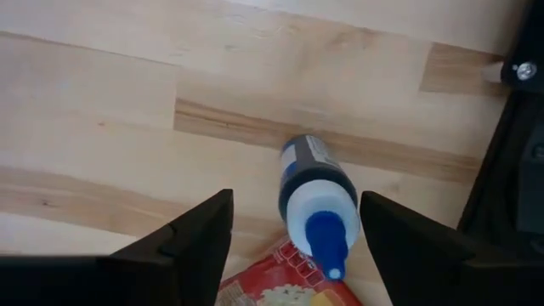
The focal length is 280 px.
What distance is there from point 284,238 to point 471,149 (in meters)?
0.147

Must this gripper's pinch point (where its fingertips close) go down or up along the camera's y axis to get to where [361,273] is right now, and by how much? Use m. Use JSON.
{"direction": "down", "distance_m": 0.076}

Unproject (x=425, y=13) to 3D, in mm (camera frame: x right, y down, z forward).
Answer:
(96, -88, 172)

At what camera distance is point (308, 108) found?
0.619 ft

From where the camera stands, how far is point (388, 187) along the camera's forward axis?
20.2cm

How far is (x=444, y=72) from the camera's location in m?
0.180

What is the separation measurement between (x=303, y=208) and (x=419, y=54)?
0.140m

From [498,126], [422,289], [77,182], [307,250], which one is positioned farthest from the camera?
[77,182]

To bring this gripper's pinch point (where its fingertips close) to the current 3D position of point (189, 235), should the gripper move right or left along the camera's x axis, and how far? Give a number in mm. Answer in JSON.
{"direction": "left", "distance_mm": 31}

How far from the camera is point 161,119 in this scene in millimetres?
194

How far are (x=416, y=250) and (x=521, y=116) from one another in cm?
16.1

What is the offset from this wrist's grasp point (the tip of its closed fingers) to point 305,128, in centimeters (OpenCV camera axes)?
(1.2, -3.7, 8.3)

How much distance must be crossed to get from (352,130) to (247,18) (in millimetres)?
101

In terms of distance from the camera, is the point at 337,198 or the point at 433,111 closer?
the point at 337,198

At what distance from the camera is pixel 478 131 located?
189mm

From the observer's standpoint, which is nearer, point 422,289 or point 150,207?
point 422,289

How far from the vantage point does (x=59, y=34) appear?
0.181 meters

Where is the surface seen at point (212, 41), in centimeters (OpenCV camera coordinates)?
(-3.9, -7.4, 18.0)

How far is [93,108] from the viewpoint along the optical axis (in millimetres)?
193

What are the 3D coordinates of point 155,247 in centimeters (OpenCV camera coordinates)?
(-2.7, 2.1, 6.3)

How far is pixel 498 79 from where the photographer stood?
0.565ft

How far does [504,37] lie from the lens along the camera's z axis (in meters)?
0.174

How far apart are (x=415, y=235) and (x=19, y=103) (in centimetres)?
25.4

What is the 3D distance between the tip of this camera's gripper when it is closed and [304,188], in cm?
0.6

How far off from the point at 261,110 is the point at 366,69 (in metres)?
0.074

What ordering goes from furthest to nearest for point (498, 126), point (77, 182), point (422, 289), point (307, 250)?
point (77, 182) > point (498, 126) > point (307, 250) > point (422, 289)
